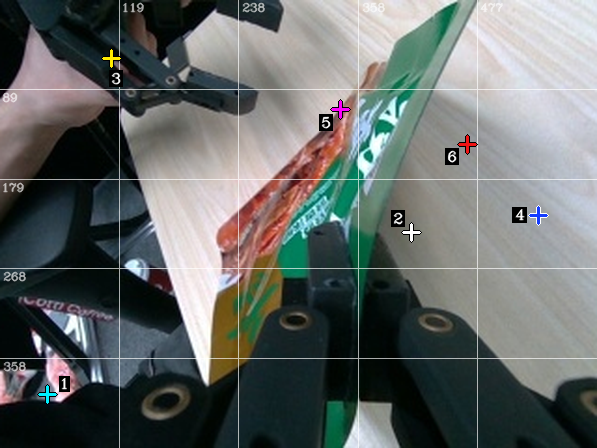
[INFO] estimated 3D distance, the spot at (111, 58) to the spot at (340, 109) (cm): 14
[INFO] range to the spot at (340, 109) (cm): 27
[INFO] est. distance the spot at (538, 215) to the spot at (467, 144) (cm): 5
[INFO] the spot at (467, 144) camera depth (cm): 23
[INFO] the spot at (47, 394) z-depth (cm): 128
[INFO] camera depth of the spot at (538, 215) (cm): 20
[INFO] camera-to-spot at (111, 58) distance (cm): 23
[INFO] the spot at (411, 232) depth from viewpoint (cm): 23
